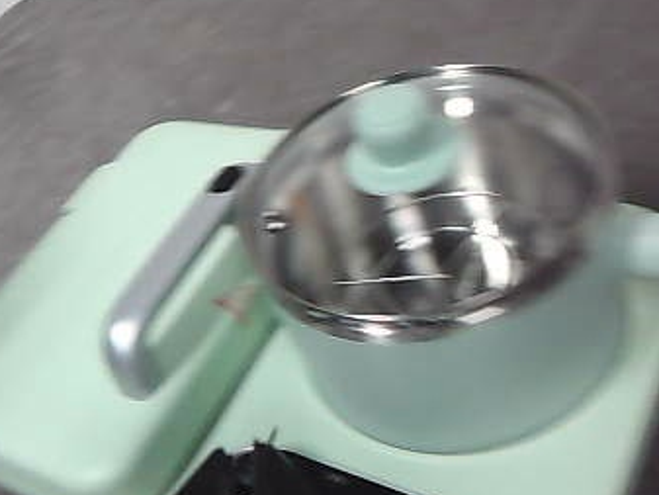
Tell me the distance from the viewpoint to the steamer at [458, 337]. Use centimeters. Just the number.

33.4

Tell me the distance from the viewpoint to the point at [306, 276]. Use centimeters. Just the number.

39.8

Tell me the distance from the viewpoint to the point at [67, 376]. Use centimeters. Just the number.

44.1

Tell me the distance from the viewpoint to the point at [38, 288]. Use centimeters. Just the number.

49.9

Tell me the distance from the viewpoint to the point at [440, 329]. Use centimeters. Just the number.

33.2

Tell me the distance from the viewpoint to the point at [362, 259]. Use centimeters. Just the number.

42.4

